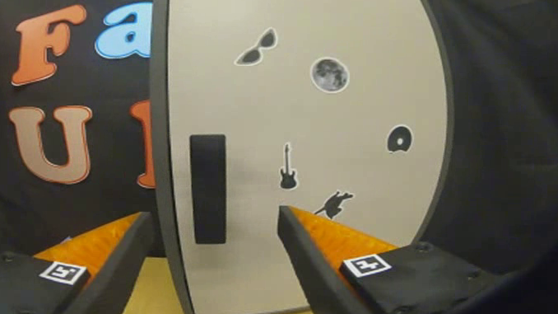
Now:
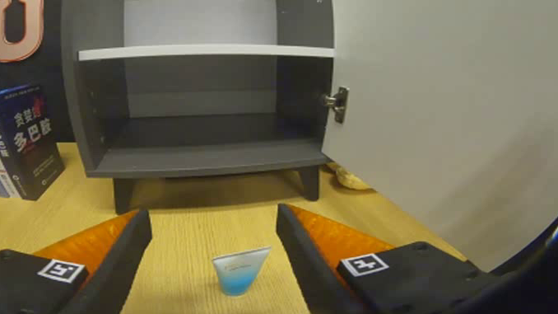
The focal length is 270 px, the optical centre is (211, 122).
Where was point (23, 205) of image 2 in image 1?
hidden
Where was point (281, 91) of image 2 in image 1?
hidden
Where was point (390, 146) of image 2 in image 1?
hidden
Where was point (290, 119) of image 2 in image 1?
hidden
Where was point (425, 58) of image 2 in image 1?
hidden
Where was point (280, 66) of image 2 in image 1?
hidden
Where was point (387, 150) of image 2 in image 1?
hidden
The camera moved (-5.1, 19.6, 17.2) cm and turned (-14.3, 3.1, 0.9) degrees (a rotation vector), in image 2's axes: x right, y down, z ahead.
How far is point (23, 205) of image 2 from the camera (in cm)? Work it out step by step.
Same point in image 1: hidden, so can't triangulate
Estimated depth ≈ 40.5 cm
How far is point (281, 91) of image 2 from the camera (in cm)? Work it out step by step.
Same point in image 1: hidden, so can't triangulate
Estimated depth ≈ 65.1 cm
